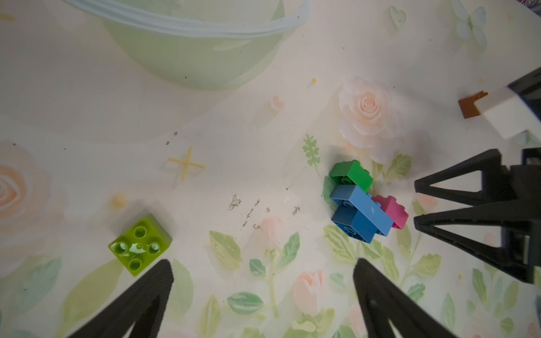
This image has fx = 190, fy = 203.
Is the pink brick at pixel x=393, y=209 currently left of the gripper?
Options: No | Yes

No

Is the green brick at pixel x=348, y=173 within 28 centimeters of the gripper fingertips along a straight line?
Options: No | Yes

Yes

